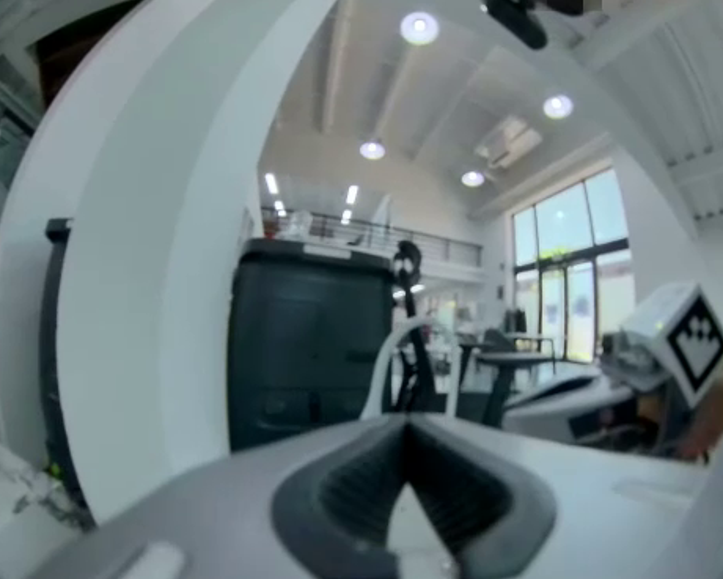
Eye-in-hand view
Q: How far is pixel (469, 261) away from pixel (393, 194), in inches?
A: 121.5 inches
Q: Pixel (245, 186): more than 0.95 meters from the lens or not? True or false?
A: False
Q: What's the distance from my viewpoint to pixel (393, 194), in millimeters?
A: 6461 millimeters
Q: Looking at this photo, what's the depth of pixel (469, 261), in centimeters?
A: 683.7 centimeters
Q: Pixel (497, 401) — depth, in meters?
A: 0.606 meters
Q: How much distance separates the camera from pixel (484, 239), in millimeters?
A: 6733 millimeters
